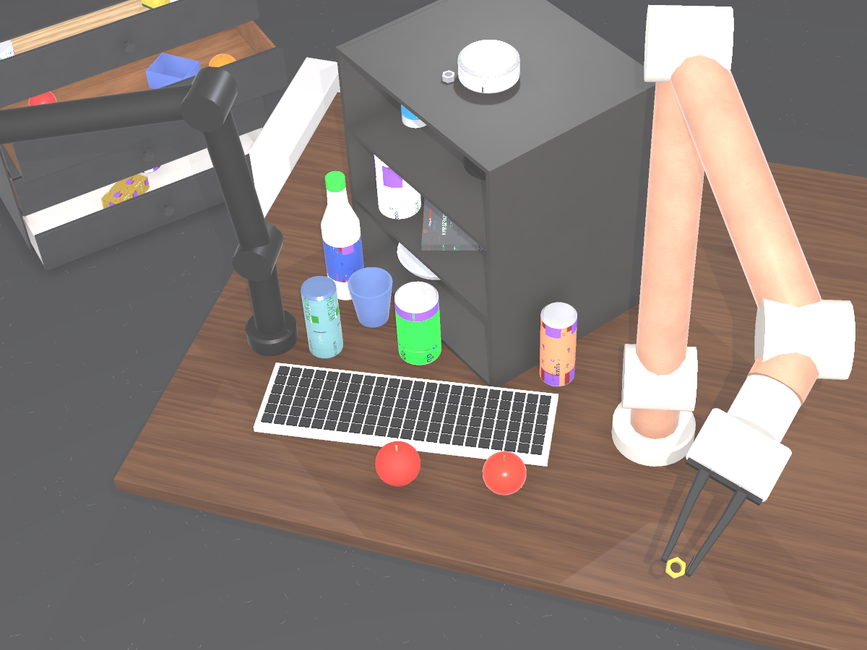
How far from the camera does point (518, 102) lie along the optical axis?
1975 mm

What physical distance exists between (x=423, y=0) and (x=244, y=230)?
2669 millimetres

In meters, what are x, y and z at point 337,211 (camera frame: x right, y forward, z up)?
(-0.147, 2.213, 0.172)

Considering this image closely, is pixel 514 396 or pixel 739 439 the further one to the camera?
pixel 514 396

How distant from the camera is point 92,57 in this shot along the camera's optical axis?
3.475m

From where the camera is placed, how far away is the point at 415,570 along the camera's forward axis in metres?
3.101

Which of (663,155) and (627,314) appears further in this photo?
(627,314)

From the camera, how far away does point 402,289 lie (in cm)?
216.9

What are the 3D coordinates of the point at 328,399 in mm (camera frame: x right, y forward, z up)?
(-156, 2165, -110)

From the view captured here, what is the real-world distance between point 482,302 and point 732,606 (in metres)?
0.550

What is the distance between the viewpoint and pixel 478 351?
2.232 m

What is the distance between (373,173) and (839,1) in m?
2.708

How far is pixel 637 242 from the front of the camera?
7.196 feet

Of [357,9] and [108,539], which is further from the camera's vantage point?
[357,9]

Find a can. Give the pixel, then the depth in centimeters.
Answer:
(488,66), 197.5 centimeters

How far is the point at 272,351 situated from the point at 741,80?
7.951 feet

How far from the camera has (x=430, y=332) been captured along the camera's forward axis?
7.145ft

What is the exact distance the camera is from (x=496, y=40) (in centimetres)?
207.7
